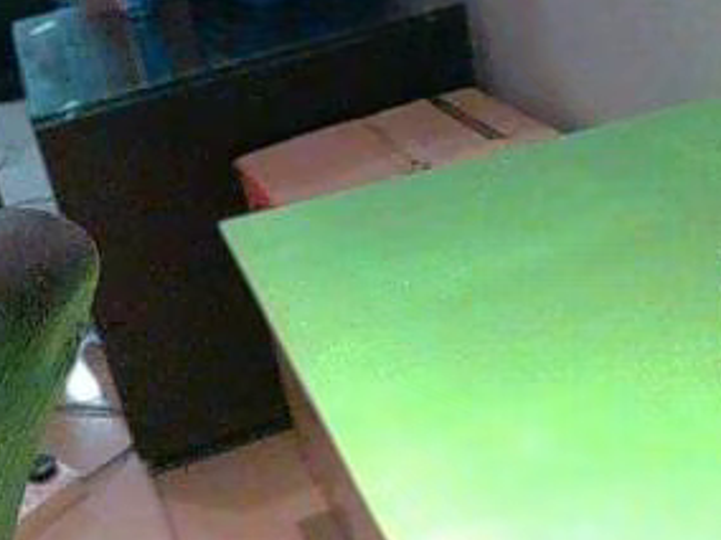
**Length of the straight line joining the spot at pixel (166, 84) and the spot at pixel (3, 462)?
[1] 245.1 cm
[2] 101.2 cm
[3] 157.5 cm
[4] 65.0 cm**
[2] 101.2 cm

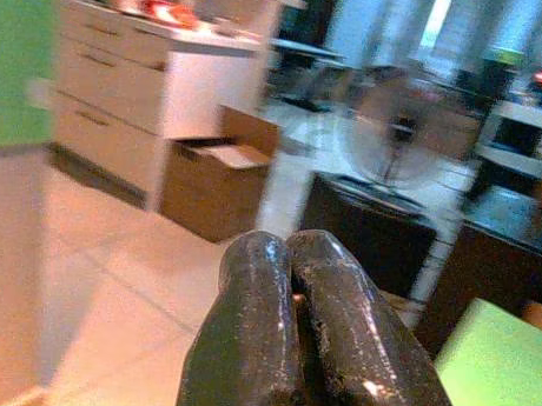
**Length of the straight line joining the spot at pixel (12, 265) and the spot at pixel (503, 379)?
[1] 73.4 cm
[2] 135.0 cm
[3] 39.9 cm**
[1] 73.4 cm

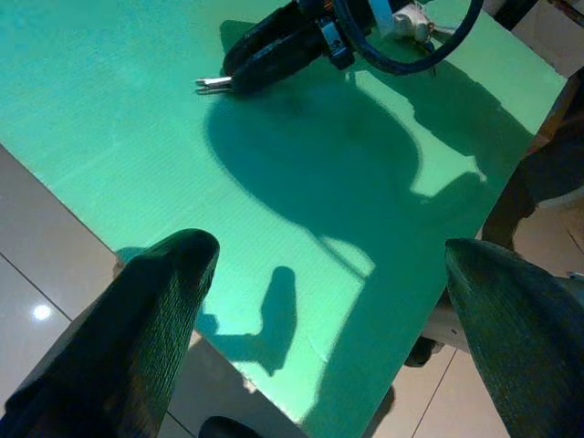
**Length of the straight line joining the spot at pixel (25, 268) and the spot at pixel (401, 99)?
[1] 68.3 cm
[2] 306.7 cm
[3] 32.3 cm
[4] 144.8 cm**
[1] 68.3 cm

